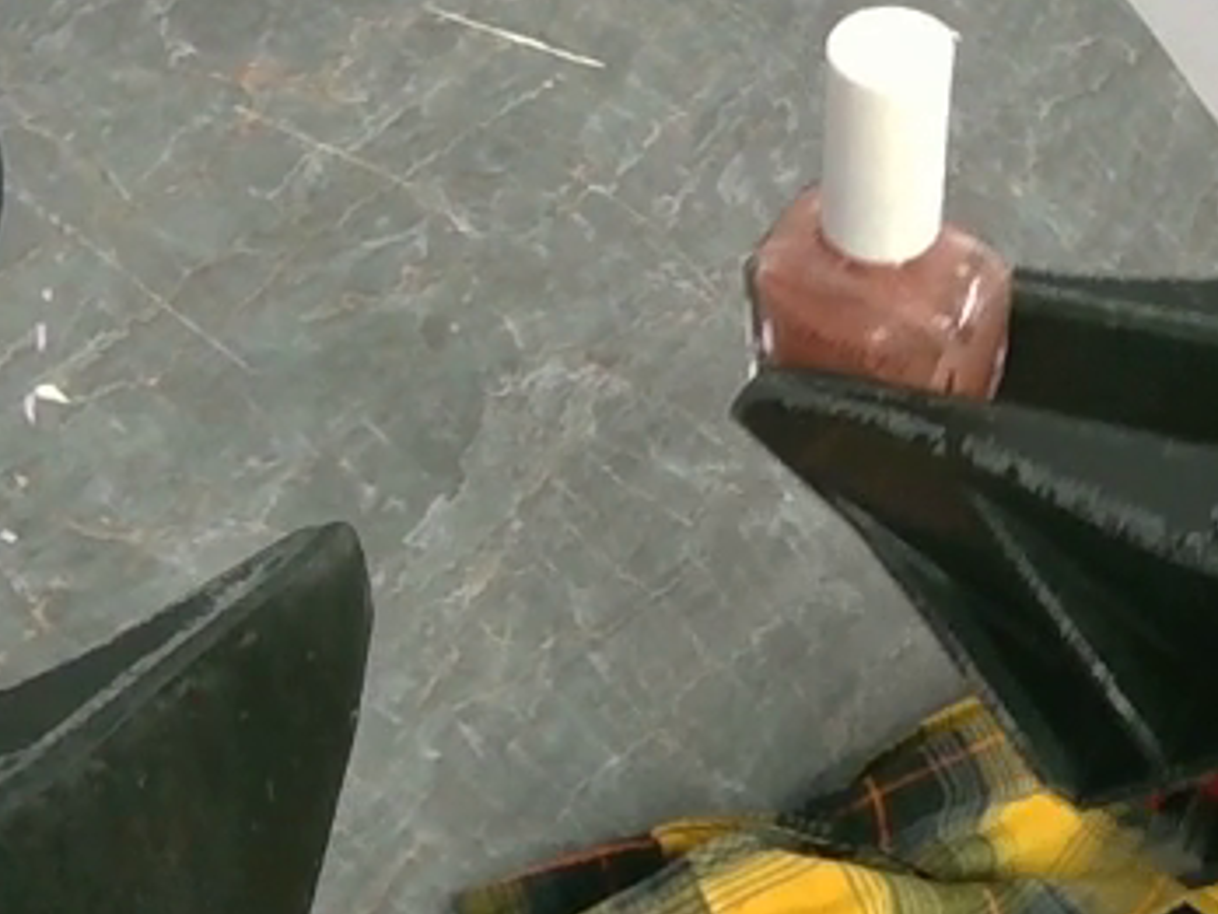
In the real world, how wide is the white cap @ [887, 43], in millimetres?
15 mm

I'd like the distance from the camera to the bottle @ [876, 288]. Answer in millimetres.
207 mm

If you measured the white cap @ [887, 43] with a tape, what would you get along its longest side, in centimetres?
3 cm

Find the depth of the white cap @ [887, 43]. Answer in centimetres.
19 cm

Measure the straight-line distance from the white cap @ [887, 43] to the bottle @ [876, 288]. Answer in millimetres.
36 mm

